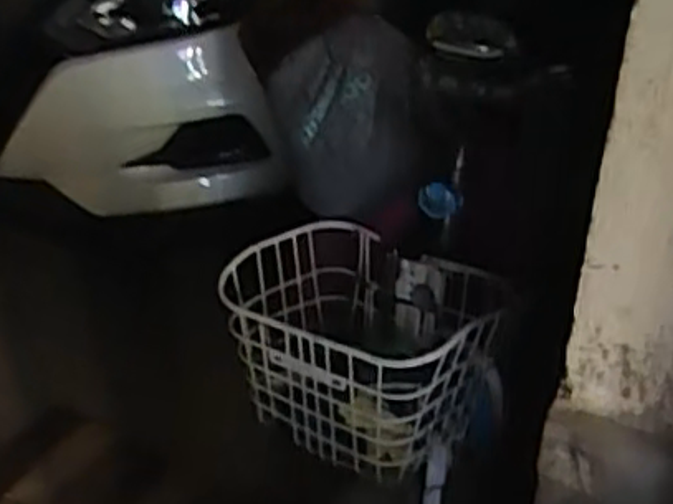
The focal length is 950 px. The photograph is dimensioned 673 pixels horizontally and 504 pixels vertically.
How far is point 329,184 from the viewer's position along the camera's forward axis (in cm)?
130.3

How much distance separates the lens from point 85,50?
75.47 inches

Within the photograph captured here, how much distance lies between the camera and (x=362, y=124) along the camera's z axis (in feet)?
4.052

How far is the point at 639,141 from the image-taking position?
702 millimetres

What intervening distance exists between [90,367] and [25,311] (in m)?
0.212

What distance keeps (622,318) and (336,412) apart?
462 millimetres

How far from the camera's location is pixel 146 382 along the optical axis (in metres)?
2.356

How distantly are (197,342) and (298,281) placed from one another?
1019 millimetres

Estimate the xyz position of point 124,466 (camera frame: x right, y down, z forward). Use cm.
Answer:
(-43.1, 43.7, 192.1)

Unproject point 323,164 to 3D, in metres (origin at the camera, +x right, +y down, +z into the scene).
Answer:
(-0.018, -0.119, 1.288)

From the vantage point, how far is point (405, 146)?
125.4 centimetres

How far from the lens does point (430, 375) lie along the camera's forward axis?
1089mm

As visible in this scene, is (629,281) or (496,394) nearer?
(629,281)

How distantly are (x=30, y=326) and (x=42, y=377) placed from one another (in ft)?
0.452

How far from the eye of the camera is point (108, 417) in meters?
2.396

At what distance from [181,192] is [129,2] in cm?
44.4

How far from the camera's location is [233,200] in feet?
6.832

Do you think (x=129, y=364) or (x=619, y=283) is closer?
(x=619, y=283)

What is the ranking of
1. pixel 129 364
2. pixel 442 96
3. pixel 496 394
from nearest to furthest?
1. pixel 442 96
2. pixel 496 394
3. pixel 129 364

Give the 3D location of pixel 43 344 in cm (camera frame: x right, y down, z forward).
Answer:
(-73.4, 23.2, 236.6)

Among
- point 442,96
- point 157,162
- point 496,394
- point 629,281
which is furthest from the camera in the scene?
point 157,162

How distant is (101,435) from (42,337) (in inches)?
18.08
